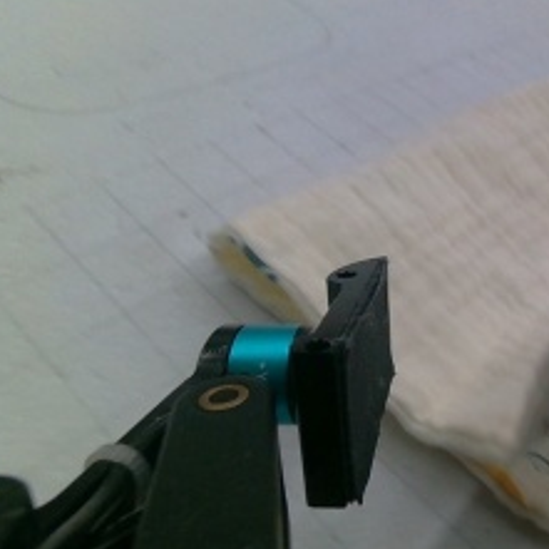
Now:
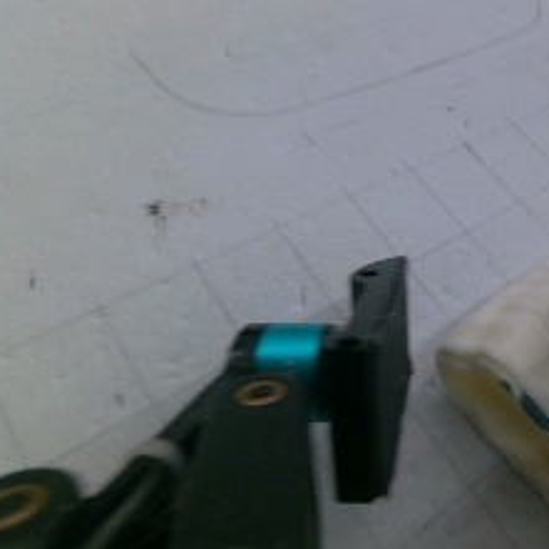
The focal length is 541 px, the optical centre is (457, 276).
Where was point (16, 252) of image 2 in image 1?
out of view
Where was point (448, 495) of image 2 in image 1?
hidden
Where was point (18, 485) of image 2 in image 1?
on the gripper
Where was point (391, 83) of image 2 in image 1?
[198, 88]
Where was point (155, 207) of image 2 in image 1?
out of view
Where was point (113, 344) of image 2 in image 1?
out of view
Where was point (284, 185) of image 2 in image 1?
[104, 156]
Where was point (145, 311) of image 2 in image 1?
out of view
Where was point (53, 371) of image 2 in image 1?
out of view
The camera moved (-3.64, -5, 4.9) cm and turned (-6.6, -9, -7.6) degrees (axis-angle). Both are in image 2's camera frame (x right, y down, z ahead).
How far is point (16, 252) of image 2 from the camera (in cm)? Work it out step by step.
Match in image 1: out of view, so can't triangulate
Depth ≈ 11.0 cm
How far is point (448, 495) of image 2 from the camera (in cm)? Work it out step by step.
Match in image 1: hidden, so can't triangulate
Depth ≈ 10.5 cm
